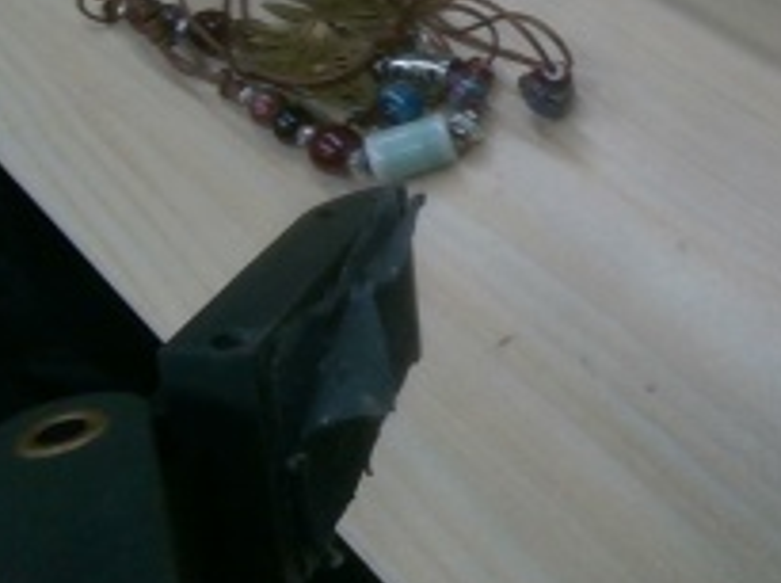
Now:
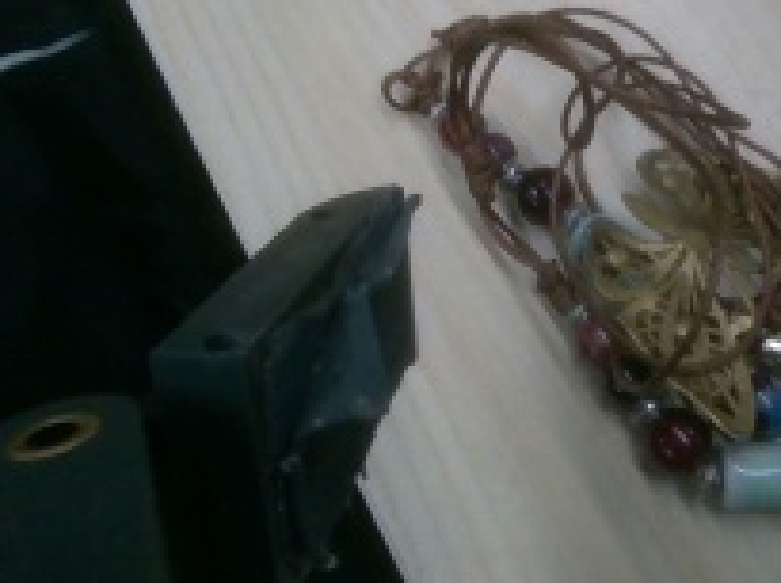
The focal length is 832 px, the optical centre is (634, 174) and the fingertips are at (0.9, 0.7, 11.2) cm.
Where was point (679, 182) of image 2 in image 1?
out of view
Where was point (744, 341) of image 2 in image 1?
[368, 63]
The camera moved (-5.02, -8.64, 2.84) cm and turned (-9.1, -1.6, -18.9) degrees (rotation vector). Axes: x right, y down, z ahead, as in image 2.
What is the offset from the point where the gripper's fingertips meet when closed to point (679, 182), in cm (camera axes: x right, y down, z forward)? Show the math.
In image 1: out of view, so can't triangulate
Depth ~ 14.1 cm
Right of the camera = (x - centre x) * depth / focal length = (679 - 634) * 14.1 / 832 = 0.8 cm
Down from the camera = (y - centre y) * depth / focal length = (182 - 174) * 14.1 / 832 = 0.1 cm
Offset = (right, down, depth) - fingertips = (0.8, 0.1, 14.1) - (0.9, 0.7, 11.2) = (-0.1, -0.6, 2.9) cm
Between the fingers? no
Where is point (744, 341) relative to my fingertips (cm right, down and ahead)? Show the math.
In image 1: (368, 63)
Lens distortion: small
Without the rotation = (368, 63) rotated by (9.1, 1.6, 18.9) degrees = (456, -152)
Disparity in y = -152 - 341 = -493 px
Pixels from centre = -152 - 174 = -326 px
Depth = (focal length * move down - pixels from centre * move ahead) / disparity = (832 * (-8.64) - (-326) * 2.84) / (-493) = (-7188.48 - (-925.84)) / (-493) = -6262.64 / (-493) = 12.7 cm
Right of the camera = (x - centre x) * depth / focal length = (744 - 634) * 12.7 / 832 = 1.7 cm
Down from the camera = (y - centre y) * depth / focal length = (341 - 174) * 12.7 / 832 = 2.5 cm
Offset = (right, down, depth) - fingertips = (1.7, 2.5, 12.7) - (0.9, 0.7, 11.2) = (0.8, 1.8, 1.5) cm
Between the fingers? no
